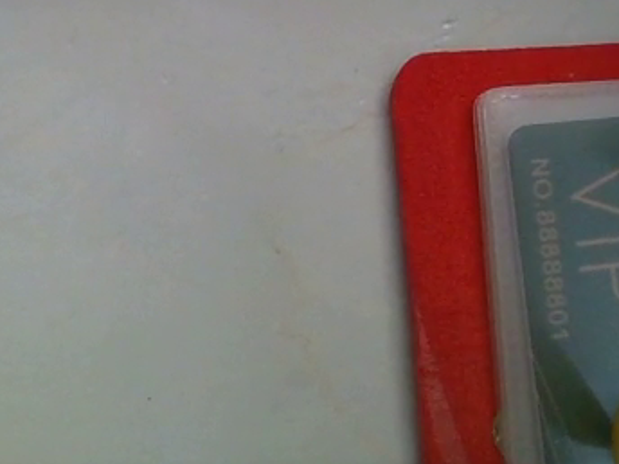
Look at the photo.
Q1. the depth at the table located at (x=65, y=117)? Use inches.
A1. Roughly 3.8 in.

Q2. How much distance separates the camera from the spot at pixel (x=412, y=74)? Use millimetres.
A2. It's 103 mm away.

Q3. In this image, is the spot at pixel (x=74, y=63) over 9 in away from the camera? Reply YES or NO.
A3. NO.

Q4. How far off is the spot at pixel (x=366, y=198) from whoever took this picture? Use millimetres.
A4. 103 mm, roughly.

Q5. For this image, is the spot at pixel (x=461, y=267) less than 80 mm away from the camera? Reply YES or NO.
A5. NO.

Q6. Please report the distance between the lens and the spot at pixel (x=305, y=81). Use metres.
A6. About 0.101 m.

